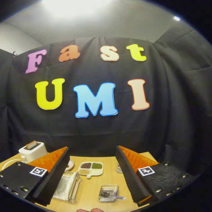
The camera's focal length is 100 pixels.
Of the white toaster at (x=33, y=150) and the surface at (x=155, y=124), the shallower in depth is the white toaster at (x=33, y=150).
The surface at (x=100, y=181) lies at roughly 36.2 cm from the camera.
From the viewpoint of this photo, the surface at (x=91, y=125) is 76.2 cm away.
